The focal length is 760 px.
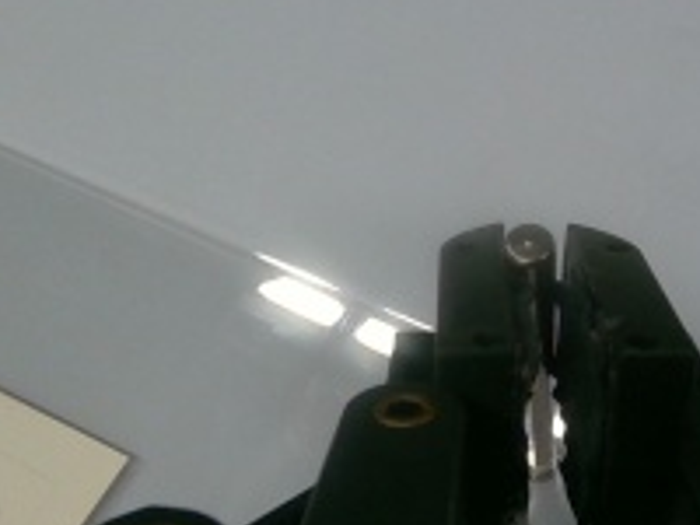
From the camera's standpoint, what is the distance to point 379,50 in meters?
0.226

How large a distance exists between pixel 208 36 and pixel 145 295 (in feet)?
0.329

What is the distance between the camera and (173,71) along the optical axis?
24.3 centimetres

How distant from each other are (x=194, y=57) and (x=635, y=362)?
0.202 metres

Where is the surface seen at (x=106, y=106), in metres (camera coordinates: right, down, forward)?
(-0.072, -0.047, 0.241)

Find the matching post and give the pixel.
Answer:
(526, 246)

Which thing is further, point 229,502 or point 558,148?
point 558,148

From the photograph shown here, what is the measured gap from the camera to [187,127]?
0.225m

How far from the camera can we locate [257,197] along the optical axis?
201mm

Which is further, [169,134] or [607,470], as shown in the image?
[169,134]

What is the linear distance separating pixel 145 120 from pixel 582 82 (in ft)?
0.413

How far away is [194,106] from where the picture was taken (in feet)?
0.754

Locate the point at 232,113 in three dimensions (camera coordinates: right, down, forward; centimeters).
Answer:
(-3.3, -4.3, 22.5)

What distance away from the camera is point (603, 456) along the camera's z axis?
0.252 feet

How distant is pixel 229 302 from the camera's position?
0.600 feet

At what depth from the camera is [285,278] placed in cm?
18.3

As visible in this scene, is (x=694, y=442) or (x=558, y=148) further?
(x=558, y=148)
